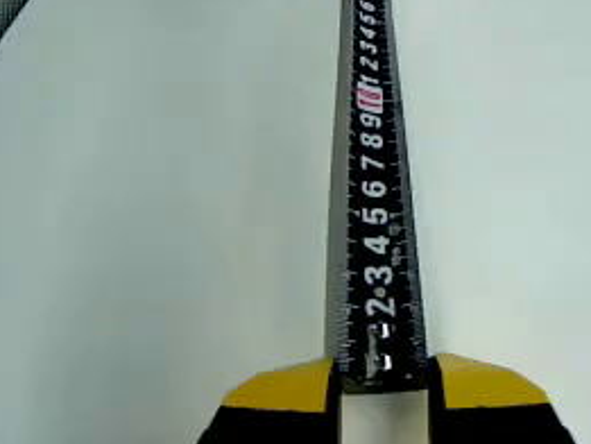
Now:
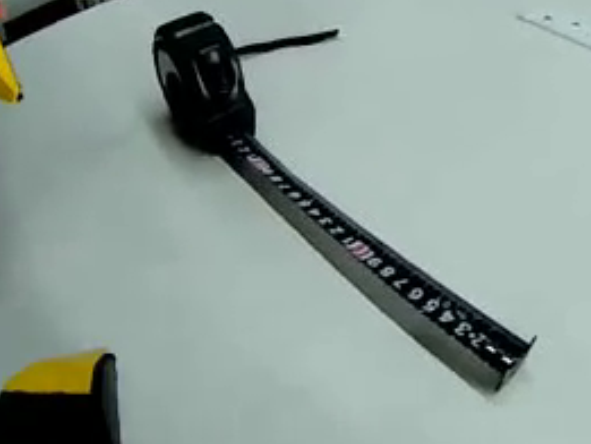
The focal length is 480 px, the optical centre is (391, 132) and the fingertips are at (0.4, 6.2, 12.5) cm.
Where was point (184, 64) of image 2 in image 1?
out of view
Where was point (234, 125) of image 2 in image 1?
out of view
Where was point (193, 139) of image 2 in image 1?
out of view
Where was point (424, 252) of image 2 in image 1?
[435, 143]
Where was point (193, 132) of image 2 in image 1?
out of view
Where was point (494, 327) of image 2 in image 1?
[410, 302]
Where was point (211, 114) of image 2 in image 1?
out of view
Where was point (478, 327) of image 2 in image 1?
[396, 288]
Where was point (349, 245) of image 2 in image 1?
[363, 86]
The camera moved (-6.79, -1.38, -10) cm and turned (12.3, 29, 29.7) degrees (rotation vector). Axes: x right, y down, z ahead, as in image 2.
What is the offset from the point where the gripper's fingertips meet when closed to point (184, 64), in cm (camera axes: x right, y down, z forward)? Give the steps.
Same point in image 1: out of view, so can't triangulate
Depth ≈ 29.6 cm
Right of the camera ≈ -13.8 cm
Down from the camera ≈ -4.5 cm
From the fingertips = (right, down, depth) − fingertips = (-13.8, -4.5, 29.6) − (0.4, 6.2, 12.5) = (-14.2, -10.7, 17.1) cm
If I closed now, would that point be between the fingertips? no
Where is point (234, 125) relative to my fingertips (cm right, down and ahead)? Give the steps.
Same point in image 1: out of view, so can't triangulate
Depth ≈ 32.0 cm
Right of the camera ≈ -10.9 cm
Down from the camera ≈ -0.5 cm
From the fingertips = (right, down, depth) − fingertips = (-10.9, -0.5, 32.0) − (0.4, 6.2, 12.5) = (-11.3, -6.7, 19.5) cm
If I closed now, would that point be between the fingertips? no
